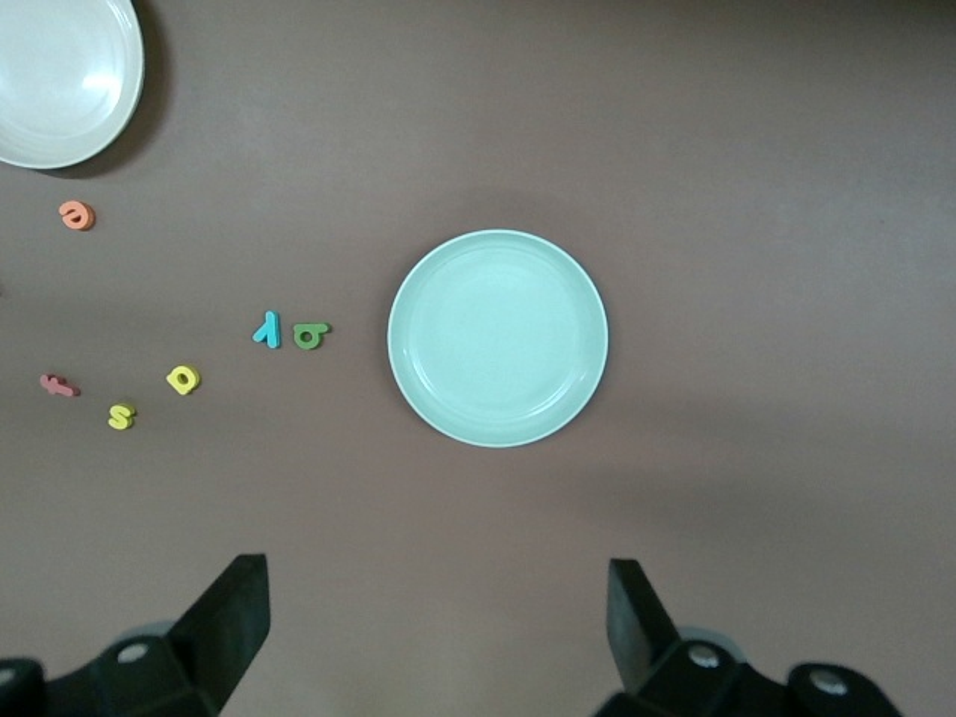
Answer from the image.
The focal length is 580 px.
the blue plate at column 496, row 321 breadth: 19.7 cm.
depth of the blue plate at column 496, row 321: 54.0 cm.
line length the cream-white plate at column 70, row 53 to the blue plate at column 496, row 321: 44.0 cm.
